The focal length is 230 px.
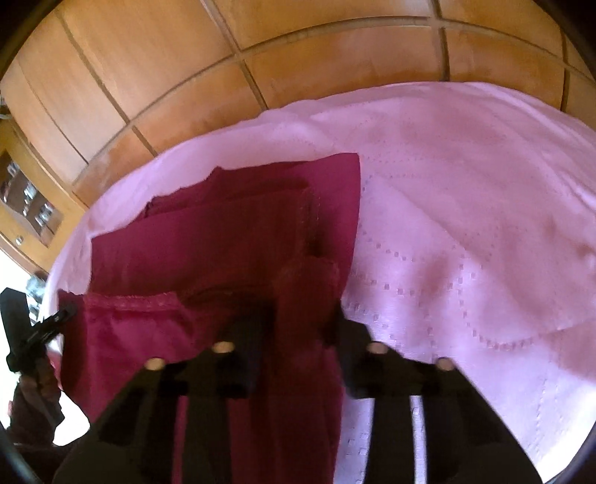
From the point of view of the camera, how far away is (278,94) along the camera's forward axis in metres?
0.400

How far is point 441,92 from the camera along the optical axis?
9.91 inches

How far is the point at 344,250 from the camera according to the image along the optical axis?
16.4 cm

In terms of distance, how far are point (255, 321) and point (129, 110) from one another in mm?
667

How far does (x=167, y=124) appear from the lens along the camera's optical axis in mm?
471

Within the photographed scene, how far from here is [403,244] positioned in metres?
0.165

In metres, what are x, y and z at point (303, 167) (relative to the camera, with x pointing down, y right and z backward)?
(-0.078, 0.007, -0.220)

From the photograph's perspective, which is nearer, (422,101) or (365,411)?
(365,411)

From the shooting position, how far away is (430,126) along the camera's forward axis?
219 millimetres

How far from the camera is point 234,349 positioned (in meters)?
0.078

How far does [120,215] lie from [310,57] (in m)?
0.528

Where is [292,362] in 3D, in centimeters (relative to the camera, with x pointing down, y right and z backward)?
(5.8, -0.2, -10.4)

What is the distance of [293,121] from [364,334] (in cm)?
32.6

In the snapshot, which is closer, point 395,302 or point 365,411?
point 365,411

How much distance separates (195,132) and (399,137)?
1.630 feet

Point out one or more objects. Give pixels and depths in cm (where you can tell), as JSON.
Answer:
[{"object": "dark red fabric garment", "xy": [231, 238], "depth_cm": 19.1}, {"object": "pink quilted bedspread", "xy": [465, 209], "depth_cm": 16.0}, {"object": "wooden panelled wardrobe", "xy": [157, 67]}]

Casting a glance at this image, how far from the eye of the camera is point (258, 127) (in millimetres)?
350

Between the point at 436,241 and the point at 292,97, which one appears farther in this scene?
the point at 292,97
